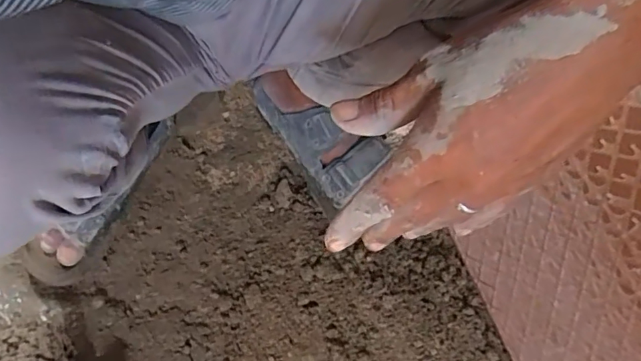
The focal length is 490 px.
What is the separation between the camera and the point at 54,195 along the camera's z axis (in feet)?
0.761

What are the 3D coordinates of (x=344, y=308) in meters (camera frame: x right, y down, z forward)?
(0.025, 0.144, 0.553)

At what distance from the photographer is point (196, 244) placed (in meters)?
0.581

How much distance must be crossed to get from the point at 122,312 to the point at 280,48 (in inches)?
13.34

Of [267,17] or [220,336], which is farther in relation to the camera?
[220,336]

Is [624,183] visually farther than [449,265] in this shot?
No

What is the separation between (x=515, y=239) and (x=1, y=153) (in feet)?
1.572

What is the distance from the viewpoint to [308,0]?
1.370 feet

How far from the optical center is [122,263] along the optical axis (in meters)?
0.555

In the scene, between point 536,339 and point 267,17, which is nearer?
point 267,17

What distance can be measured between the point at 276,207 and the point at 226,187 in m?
0.070

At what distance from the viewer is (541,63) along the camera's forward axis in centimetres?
20.1

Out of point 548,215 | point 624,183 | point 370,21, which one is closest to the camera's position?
point 370,21

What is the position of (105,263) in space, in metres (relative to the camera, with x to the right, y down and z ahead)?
(-0.254, 0.097, 0.549)

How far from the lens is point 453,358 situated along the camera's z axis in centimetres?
53.5

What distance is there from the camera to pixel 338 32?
419mm

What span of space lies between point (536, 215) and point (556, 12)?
1.139 feet

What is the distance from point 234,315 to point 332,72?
0.290 metres

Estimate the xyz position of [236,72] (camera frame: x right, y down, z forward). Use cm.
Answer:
(-8.8, -11.3, 50.2)

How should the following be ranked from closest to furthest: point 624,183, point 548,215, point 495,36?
point 495,36 → point 624,183 → point 548,215

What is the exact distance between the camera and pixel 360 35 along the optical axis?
1.347 ft

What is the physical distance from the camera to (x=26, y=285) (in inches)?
20.86

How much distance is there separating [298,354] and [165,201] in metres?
0.248
